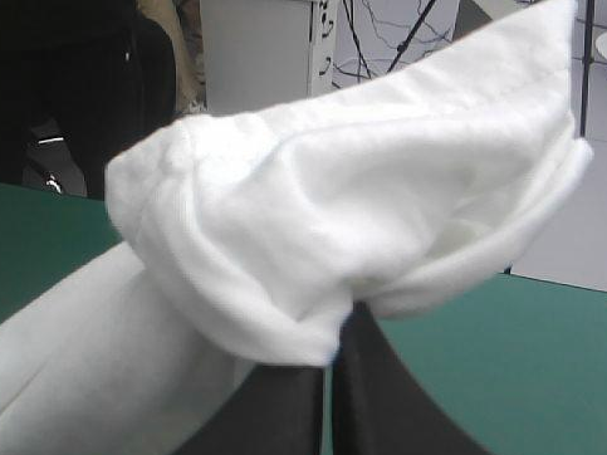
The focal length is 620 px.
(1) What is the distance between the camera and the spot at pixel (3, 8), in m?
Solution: I'd say 0.94 m.
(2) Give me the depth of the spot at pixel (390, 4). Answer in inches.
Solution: It's about 126 in away.
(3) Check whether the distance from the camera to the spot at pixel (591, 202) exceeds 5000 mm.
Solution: No.
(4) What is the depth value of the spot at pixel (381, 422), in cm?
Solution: It's roughly 8 cm from the lens.
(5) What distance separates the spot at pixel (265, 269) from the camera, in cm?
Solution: I'd say 10 cm.
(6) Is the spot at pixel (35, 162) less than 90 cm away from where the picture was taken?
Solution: No.
